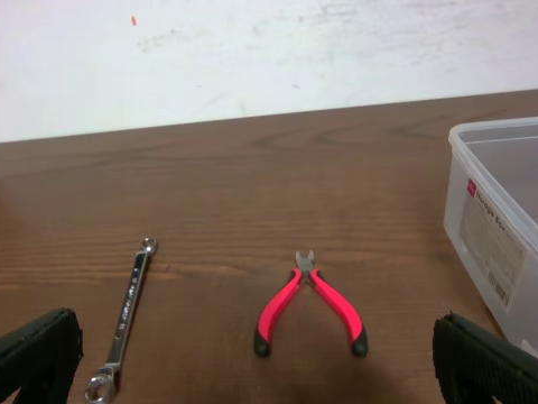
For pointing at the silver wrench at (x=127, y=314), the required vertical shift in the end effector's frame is down.
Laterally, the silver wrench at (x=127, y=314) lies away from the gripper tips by 0.11 m left.
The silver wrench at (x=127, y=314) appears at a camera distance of 0.30 m.
